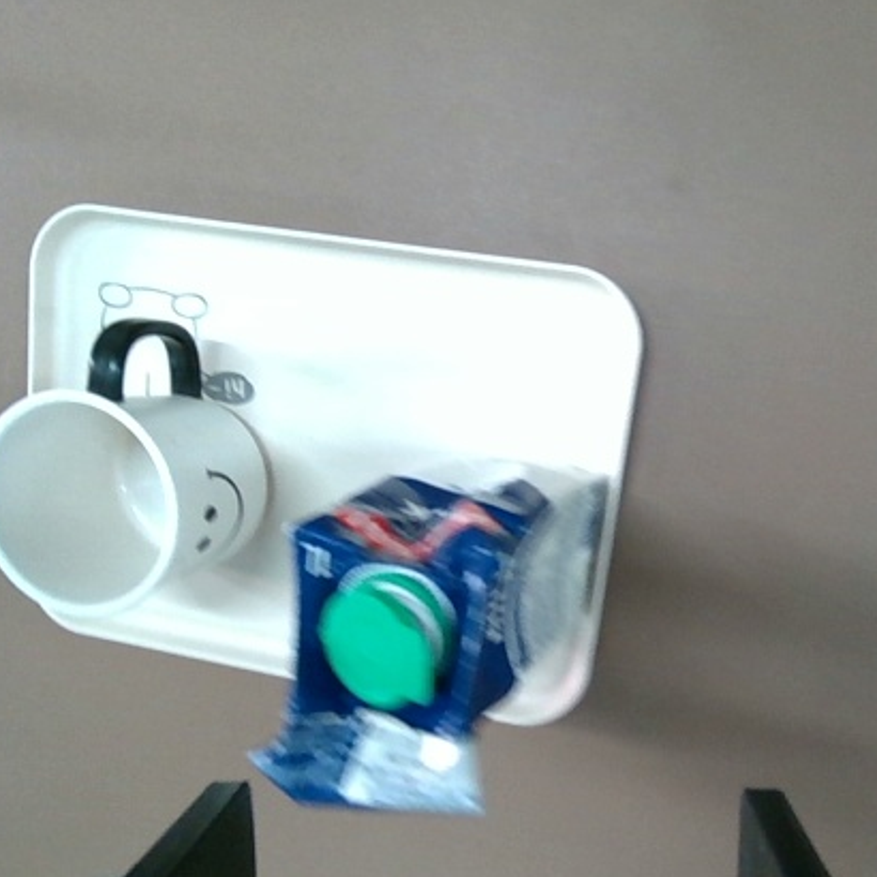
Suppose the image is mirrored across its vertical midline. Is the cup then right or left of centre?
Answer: right
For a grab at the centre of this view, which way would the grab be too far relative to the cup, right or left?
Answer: right
